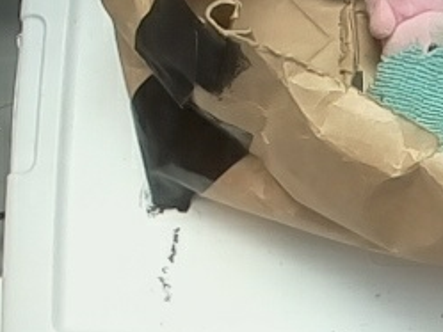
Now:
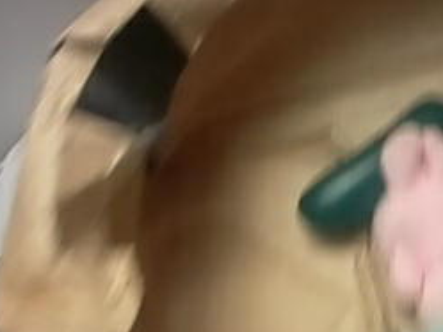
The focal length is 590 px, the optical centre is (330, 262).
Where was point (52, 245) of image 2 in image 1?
out of view
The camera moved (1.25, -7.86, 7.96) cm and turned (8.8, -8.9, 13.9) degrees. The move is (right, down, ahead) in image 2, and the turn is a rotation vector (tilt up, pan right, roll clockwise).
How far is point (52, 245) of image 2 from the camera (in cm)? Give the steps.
Same point in image 1: out of view, so can't triangulate
Depth ≈ 14.0 cm
